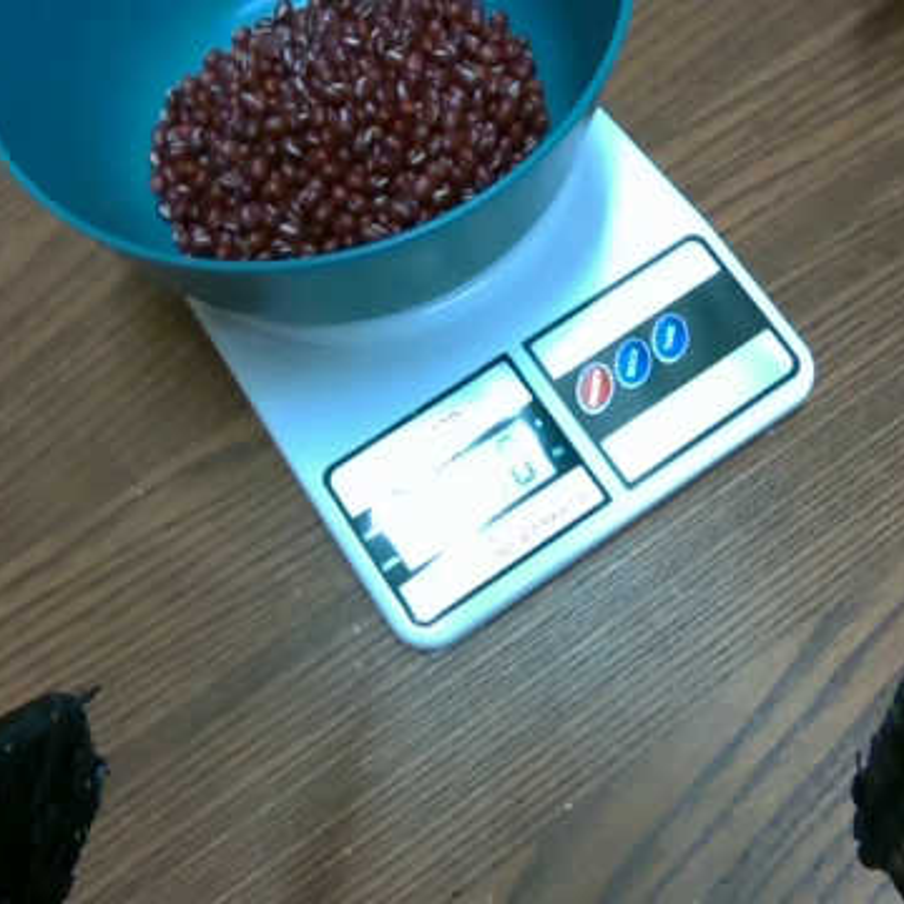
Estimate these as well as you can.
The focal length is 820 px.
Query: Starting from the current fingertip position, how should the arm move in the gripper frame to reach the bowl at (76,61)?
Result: Left: 121 millimeters; up: 71 millimeters; forward: 190 millimeters
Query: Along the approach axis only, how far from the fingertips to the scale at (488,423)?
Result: 157 millimeters
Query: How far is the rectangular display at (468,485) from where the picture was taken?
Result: 244 millimeters
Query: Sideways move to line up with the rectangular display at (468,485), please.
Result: Left: 8 millimeters
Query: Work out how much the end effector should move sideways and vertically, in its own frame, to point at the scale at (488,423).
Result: Left: 2 millimeters; down: 29 millimeters
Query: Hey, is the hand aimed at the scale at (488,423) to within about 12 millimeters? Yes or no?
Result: No
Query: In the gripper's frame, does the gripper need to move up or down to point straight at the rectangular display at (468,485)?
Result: Down
